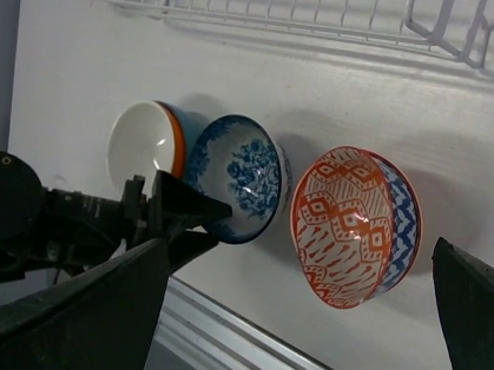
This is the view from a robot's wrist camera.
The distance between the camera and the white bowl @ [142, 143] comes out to five hundred thirty-six millimetres.
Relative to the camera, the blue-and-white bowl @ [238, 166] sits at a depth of four hundred seventy-six millimetres.
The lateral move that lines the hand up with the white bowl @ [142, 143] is one hundred ninety-seven millimetres to the left.
